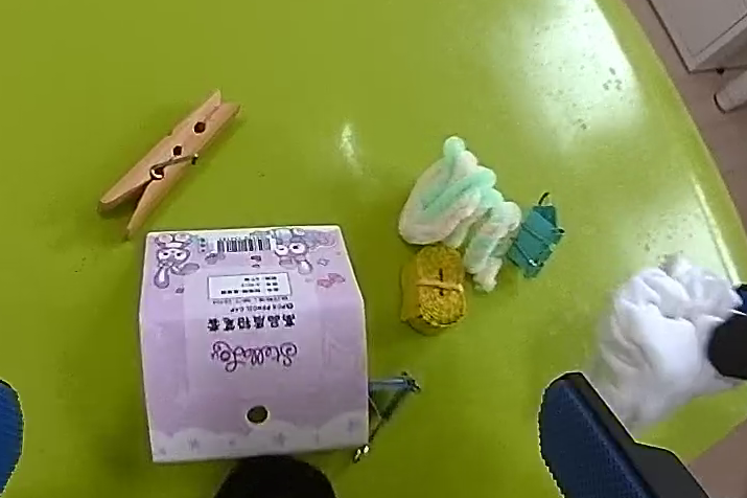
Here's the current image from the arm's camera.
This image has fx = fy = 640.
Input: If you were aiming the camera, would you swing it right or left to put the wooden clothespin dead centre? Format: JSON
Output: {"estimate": "left"}
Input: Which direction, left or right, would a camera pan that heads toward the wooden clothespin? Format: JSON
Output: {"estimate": "left"}
